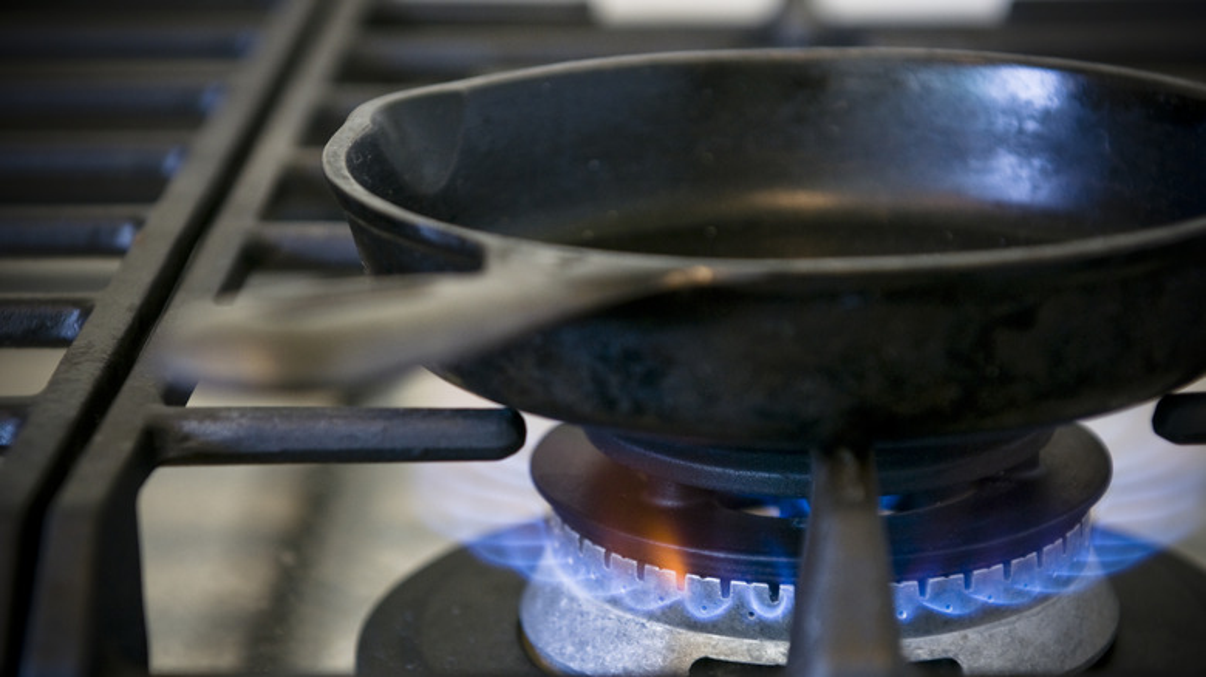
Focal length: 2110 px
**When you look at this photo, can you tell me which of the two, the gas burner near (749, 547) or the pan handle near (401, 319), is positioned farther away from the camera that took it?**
The gas burner sits farther back.

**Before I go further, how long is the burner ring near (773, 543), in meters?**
About 0.109 meters, I think.

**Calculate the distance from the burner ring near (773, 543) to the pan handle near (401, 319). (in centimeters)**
Roughly 13.2 centimeters.

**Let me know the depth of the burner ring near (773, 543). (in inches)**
The depth is 16.7 inches.

